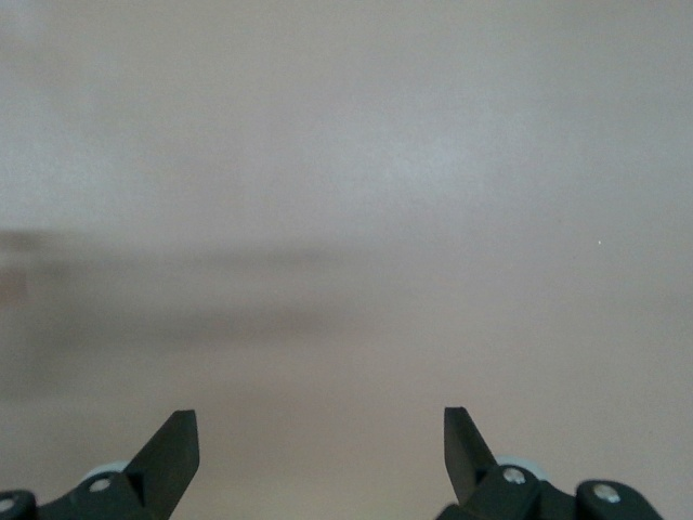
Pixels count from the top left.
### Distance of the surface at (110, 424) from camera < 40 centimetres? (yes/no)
no

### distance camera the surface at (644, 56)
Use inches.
21.6

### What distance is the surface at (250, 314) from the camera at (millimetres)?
607

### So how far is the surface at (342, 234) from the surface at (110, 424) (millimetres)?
455

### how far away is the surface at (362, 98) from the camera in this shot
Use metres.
0.561

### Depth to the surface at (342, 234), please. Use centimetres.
58.9

